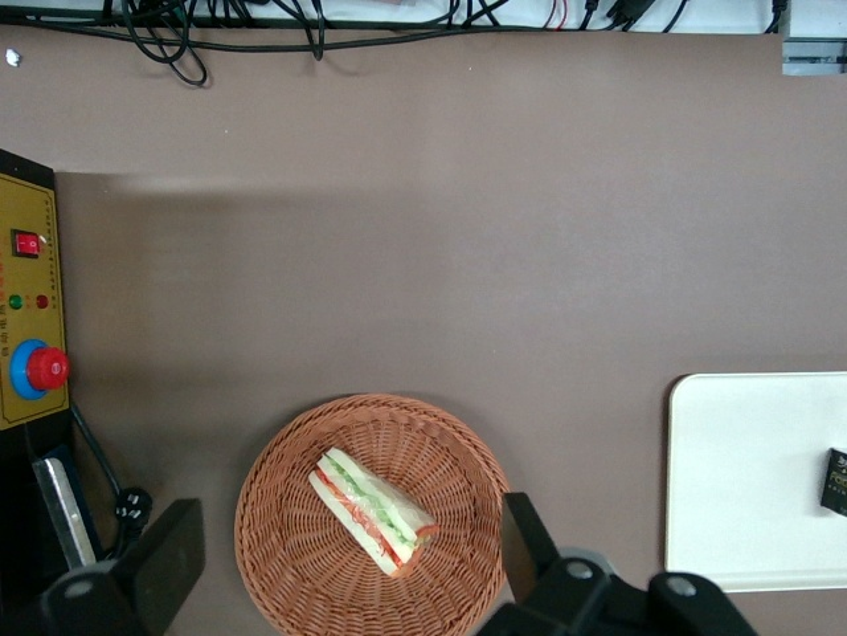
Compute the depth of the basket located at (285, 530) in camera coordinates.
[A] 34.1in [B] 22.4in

B

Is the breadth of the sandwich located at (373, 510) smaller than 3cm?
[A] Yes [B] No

B

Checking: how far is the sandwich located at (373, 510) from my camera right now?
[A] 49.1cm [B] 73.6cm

A

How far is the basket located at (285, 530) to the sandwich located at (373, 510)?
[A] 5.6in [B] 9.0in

A

